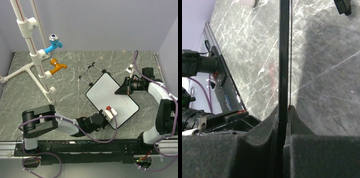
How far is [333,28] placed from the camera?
9.91 inches

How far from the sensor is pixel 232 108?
0.54m

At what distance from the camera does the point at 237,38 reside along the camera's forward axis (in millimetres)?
535

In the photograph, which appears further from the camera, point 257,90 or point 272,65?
point 257,90

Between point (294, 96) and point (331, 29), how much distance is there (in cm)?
14.0

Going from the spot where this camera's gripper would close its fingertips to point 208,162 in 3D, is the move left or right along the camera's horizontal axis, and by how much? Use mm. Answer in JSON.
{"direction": "left", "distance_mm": 26}

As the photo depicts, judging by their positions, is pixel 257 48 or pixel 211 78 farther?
pixel 211 78

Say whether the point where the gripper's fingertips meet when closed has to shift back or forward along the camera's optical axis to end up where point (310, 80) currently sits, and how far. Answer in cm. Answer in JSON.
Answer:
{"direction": "forward", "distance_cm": 13.5}

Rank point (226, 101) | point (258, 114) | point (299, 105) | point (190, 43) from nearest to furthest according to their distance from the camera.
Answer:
point (299, 105), point (258, 114), point (226, 101), point (190, 43)

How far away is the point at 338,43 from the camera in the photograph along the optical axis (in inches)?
9.56

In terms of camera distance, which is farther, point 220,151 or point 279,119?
point 279,119

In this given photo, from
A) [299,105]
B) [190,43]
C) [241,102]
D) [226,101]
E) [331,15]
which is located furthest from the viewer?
[190,43]

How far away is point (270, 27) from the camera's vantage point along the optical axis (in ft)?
1.28

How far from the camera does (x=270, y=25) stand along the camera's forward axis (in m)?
0.39

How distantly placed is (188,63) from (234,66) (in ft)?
0.49

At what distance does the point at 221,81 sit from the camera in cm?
60.1

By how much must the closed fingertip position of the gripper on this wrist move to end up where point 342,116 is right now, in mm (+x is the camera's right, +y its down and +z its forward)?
(95, 23, 83)

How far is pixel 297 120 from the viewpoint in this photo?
0.10m

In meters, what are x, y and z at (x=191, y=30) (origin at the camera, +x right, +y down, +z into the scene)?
(-0.375, -0.281, 0.815)

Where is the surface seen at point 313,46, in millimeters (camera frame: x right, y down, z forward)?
(77, -77, 283)

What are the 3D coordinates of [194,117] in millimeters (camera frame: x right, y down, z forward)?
(-132, 50, 300)

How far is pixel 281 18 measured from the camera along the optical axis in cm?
9.4

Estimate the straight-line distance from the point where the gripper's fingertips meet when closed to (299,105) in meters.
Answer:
0.16

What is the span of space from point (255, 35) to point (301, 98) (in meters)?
0.24

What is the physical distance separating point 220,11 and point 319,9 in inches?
20.45

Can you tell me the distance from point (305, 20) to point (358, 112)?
194 mm

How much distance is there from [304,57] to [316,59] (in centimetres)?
2.8
